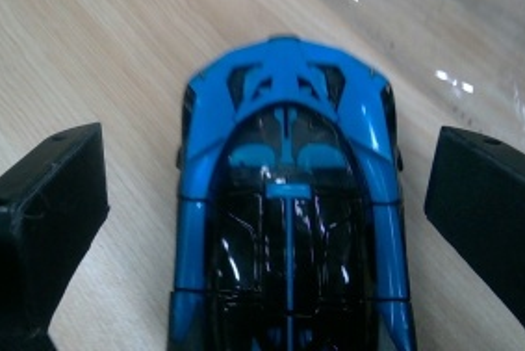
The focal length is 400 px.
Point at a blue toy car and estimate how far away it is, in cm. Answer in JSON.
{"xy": [294, 279], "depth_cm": 9.8}
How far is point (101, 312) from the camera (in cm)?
13.0
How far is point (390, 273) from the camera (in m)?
0.104
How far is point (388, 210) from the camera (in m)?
0.110
